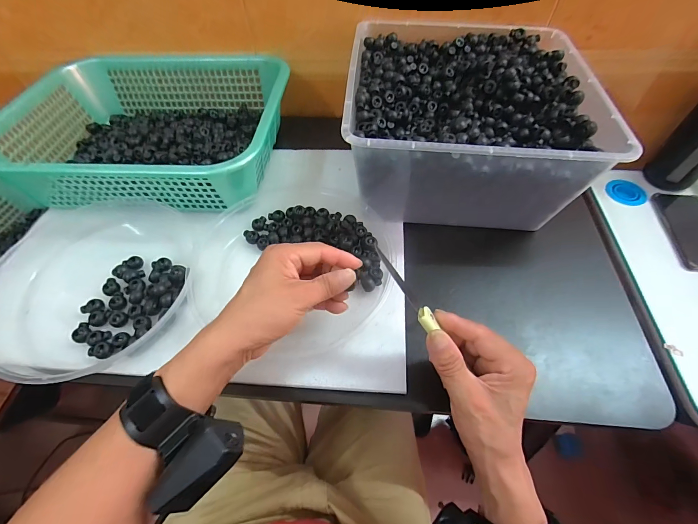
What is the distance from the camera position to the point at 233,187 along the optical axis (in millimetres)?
426

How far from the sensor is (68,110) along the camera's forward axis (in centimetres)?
54.1

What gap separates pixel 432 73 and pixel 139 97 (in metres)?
0.509

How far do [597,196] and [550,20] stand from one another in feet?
1.039

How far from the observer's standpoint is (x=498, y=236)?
1.556 ft

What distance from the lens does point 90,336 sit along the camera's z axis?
0.357 meters

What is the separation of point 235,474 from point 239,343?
0.284m

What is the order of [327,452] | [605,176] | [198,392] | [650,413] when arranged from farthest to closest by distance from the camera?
[605,176]
[327,452]
[650,413]
[198,392]

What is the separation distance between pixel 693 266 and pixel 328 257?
0.599 m

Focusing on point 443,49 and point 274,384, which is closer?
point 274,384

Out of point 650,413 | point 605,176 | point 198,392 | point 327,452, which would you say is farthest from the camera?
point 605,176

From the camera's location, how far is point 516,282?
1.376 feet

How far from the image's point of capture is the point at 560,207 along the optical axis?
0.405 m

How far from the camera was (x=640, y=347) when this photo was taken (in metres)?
0.355

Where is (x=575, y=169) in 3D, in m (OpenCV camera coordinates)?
(0.239, -0.098, 0.349)

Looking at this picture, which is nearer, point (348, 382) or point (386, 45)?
point (348, 382)

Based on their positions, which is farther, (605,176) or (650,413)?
(605,176)

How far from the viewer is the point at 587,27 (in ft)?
1.582

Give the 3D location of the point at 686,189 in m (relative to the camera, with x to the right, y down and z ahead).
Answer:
(0.624, -0.134, 0.610)

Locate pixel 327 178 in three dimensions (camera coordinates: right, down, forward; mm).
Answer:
(-32, -128, 503)

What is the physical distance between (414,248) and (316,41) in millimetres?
374

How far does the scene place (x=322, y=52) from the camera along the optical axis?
541mm

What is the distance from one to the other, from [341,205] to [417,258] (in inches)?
5.05
